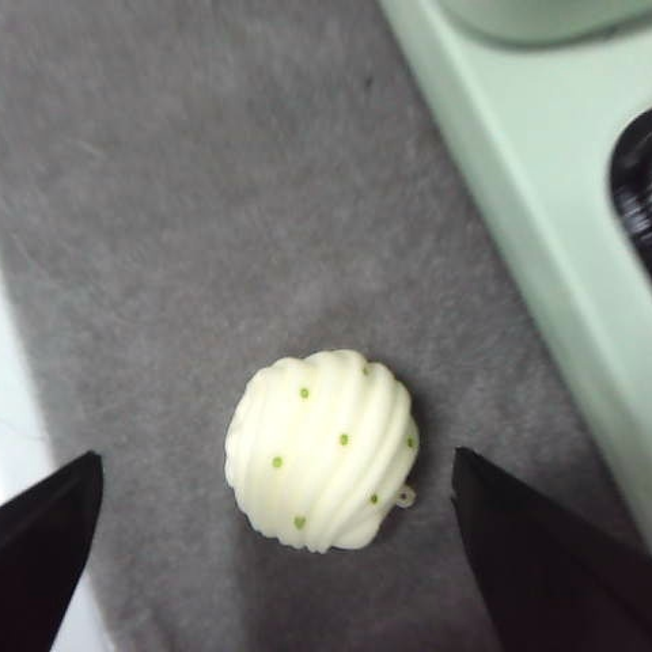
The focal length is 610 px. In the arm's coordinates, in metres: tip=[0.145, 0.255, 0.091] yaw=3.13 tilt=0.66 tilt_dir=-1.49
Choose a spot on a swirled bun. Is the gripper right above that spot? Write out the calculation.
Swirled bun: pixel (323, 450)
Spot straight below the gripper: (289, 477)
Gap right in the image ≈ 0.009 m
Gap up in the image ≈ 0.007 m
Image right, in the arm's axes = (cos(yaw), sin(yaw)) = (cos(3.13), sin(3.13)) = (-1.000, 0.012)
Image up, in the arm's axes = (-sin(yaw), cos(yaw)) = (-0.012, -1.000)
Move = gap right × image right + gap up × image up = 0.009 × (-1.000, 0.012) + 0.007 × (-0.012, -1.000) = (-0.009, -0.007) m
New position = tip + move = (0.145, 0.255) + (-0.009, -0.007) = (0.136, 0.248) m
Length of the move = √((-0.009)² + (-0.007)²) = 0.011 m
Lined up (within 0.02 m)? 0.011 < 0.02, so yes
